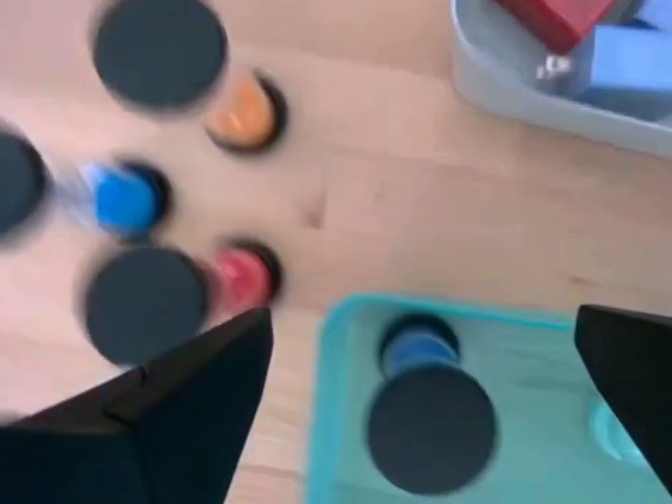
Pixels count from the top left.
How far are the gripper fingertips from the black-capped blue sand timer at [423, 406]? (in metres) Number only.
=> 0.057
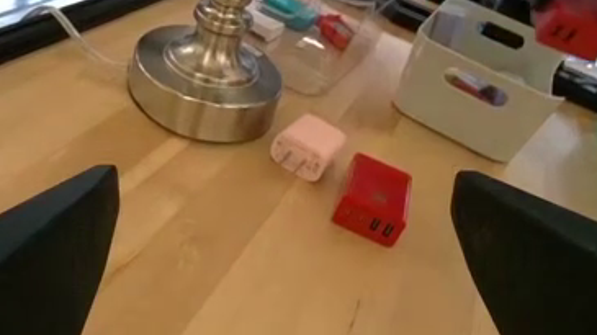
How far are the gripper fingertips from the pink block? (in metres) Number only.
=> 0.288
